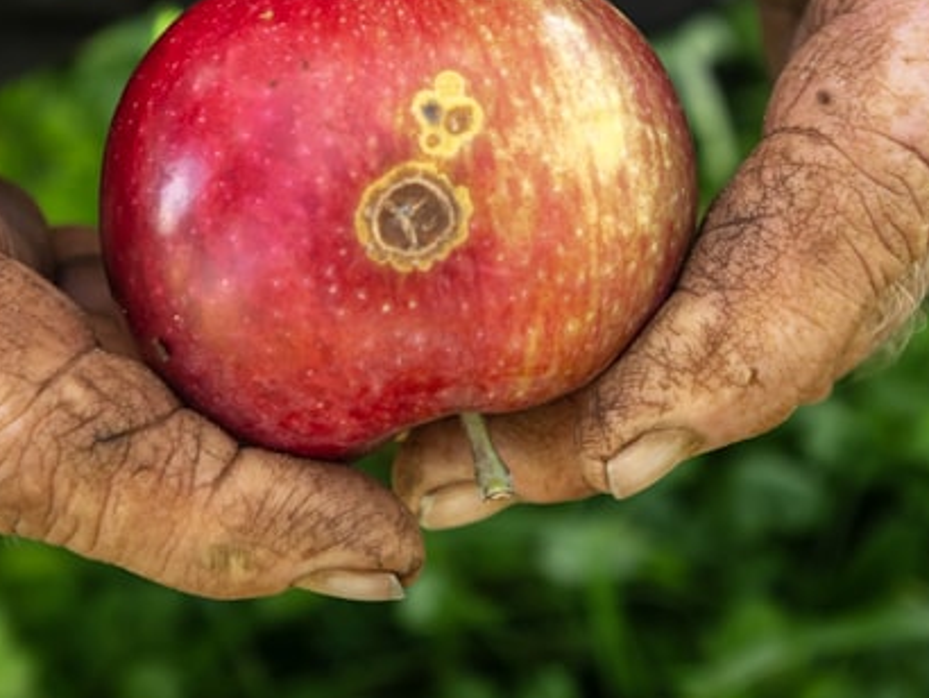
please estimate depth for the red apple located at (395, 196)
In cm, please. Digits only.
Answer:
33.7
